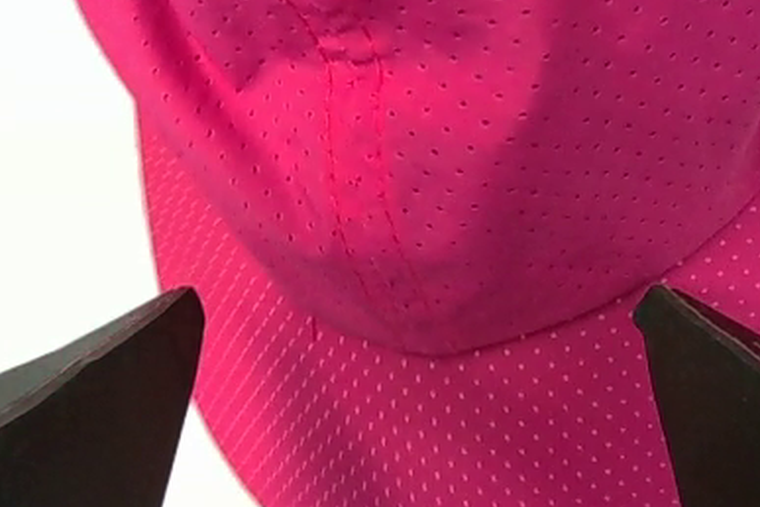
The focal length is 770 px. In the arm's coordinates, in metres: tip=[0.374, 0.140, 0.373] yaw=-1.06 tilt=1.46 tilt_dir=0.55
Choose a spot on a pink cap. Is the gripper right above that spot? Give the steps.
Pink cap: at (488, 34)
Where the gripper would land: (419, 310)
Offset right in the picture ~ 0.026 m
Offset up in the picture ~ 0.021 m
Picture right, in the arm's axes = (cos(yaw), sin(yaw)) = (cos(-1.06), sin(-1.06)) = (0.489, -0.872)
Picture up, in the arm's axes = (-sin(yaw), cos(yaw)) = (0.872, 0.489)
Move = offset right * picture right + offset up * picture up = 0.026 * (0.489, -0.872) + 0.021 * (0.872, 0.489) = (0.031, -0.012) m
Target = tip + move = (0.374, 0.140) + (0.031, -0.012) = (0.405, 0.128) m
Length of the move = sqrt(0.031**2 + (-0.012)**2) = 0.033 m
Lined up (within 0.02 m)? 0.033 >= 0.02, so no
